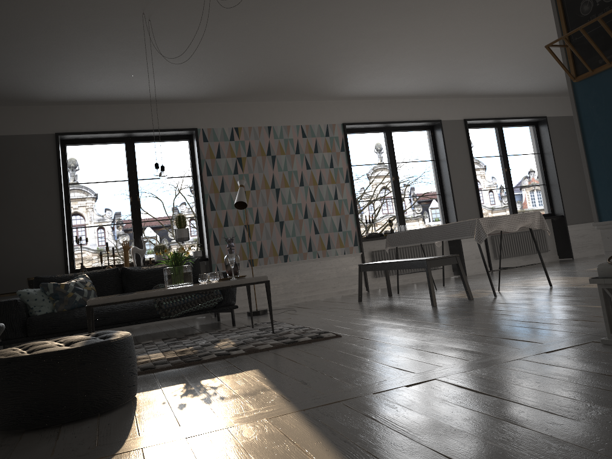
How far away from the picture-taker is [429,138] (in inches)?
366

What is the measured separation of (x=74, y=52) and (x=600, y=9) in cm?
478

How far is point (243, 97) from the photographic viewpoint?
7.56 m

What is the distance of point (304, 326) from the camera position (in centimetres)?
498

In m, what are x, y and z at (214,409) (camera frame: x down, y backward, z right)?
(0.79, -2.42, -0.40)

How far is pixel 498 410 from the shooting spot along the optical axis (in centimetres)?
190

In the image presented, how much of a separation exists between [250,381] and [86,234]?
3570 centimetres

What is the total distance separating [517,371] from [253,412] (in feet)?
3.80

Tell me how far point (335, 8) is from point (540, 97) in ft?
20.1

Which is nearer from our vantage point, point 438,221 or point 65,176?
point 65,176

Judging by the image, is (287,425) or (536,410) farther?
(287,425)

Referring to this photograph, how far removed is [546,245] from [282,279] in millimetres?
5097

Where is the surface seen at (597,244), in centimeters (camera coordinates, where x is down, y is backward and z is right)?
(27, -983, 532)

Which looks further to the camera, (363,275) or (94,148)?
(94,148)

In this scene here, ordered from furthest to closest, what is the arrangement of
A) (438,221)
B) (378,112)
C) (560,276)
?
(438,221)
(378,112)
(560,276)

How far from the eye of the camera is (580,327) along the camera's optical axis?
3.20 m

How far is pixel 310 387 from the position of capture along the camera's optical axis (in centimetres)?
259

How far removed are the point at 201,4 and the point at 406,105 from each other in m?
4.79

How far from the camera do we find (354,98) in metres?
8.32

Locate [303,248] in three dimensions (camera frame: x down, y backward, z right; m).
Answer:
(0.28, -7.88, -0.03)

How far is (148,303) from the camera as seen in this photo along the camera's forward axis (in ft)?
18.1

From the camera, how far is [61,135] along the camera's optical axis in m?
6.87

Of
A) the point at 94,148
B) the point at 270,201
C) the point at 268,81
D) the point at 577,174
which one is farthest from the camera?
the point at 94,148
